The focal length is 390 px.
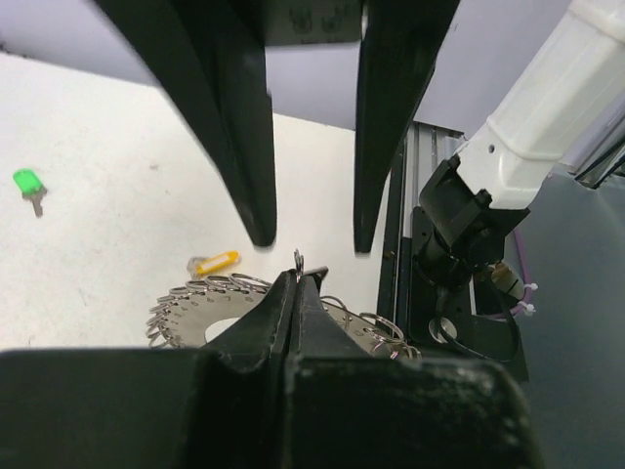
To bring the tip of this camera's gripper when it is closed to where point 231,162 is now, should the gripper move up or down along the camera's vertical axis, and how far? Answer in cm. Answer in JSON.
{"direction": "up", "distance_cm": 4.1}

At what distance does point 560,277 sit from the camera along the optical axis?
48.2cm

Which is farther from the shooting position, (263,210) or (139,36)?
(263,210)

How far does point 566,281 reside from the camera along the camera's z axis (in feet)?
1.568

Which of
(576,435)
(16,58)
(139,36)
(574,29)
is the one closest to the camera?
(139,36)

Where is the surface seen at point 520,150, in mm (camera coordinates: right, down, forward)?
(161, -67, 291)

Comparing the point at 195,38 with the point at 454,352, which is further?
the point at 454,352

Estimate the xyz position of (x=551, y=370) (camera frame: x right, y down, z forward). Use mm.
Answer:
(252, 138, 398)

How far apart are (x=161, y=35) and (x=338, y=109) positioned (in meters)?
0.592

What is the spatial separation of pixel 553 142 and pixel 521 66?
0.339 meters

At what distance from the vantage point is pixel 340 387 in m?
0.032

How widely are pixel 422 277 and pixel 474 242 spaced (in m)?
0.106

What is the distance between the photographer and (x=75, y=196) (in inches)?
18.25

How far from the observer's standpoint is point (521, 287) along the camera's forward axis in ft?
1.506

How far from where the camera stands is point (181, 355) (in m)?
0.034

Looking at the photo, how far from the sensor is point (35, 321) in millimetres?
361

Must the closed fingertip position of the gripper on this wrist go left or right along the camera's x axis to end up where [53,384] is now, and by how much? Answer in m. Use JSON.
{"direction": "left", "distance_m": 0.017}

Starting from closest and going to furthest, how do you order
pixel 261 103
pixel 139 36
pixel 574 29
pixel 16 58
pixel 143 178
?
pixel 139 36 → pixel 261 103 → pixel 574 29 → pixel 143 178 → pixel 16 58

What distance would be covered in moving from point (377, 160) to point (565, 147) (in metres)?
0.258

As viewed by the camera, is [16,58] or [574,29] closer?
[574,29]

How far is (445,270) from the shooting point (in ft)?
1.363

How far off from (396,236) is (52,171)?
0.447 m

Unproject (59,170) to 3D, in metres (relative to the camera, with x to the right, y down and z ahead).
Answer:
(-0.322, -0.088, 0.487)

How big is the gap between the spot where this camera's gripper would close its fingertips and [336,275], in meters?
0.293

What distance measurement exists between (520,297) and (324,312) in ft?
1.400

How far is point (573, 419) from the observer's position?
1.205 ft

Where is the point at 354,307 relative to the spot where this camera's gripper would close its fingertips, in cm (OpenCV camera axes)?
(5.3, 5.7, 26.7)
